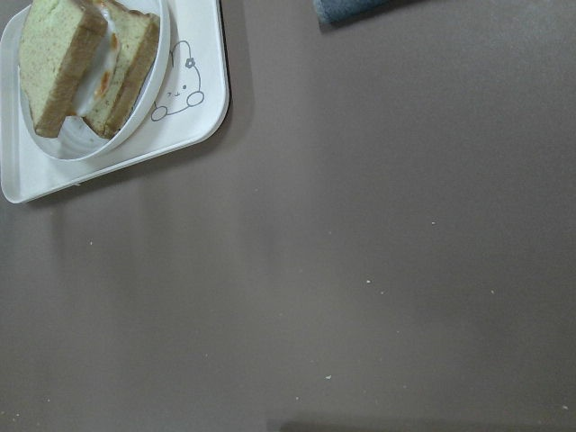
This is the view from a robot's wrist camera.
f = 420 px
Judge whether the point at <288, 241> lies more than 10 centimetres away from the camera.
yes

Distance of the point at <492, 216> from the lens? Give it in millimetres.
Somewhere near 238 millimetres.

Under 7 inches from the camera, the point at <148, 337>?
no

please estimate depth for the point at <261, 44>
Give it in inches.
It's 13 inches away.

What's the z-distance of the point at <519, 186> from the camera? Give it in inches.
It's 9 inches away.

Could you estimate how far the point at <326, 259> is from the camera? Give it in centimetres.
Approximately 28 centimetres.

